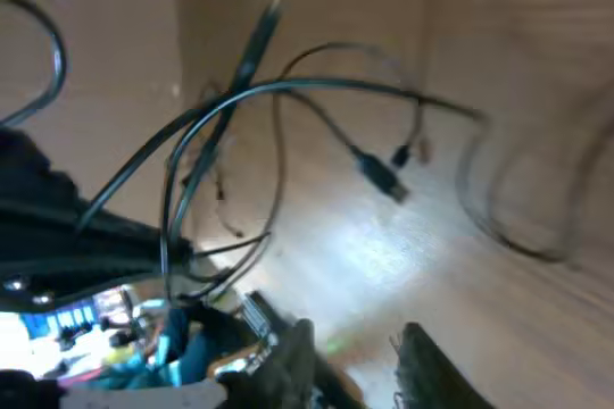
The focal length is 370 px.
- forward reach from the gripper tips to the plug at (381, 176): 29.1 cm
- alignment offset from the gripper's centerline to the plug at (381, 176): right by 2.0 cm, down by 6.4 cm
